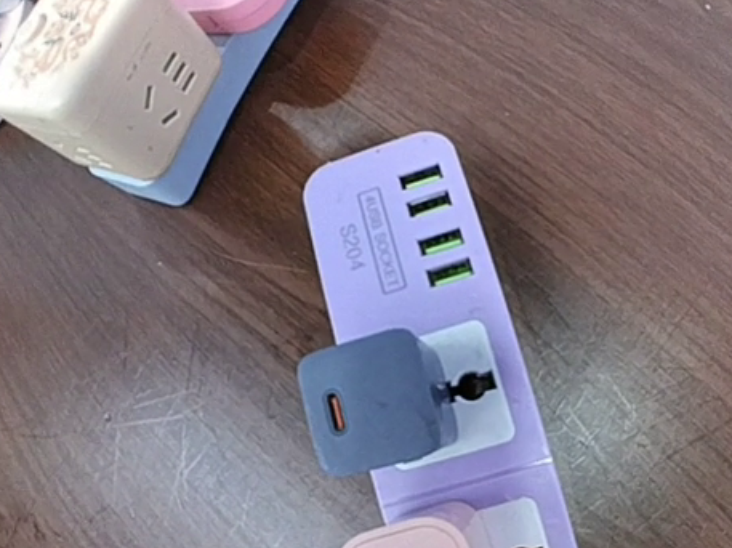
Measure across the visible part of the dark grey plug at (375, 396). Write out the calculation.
Real size ~ 2.7 cm
Edges: (360, 339), (394, 463)
Apparent size = sqrt((394 - 360)**2 + (463 - 339)**2) = 129 px
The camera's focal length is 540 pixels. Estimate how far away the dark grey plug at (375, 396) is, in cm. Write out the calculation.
Depth = focal length * real size / apparent size = 540 * 2.7 / 129 = 11.3 cm
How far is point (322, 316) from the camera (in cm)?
18.4
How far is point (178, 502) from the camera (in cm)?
18.3
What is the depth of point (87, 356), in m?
0.20
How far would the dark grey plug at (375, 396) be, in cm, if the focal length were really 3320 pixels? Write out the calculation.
Depth = focal length * real size / apparent size = 3320 * 2.7 / 129 = 69.5 cm
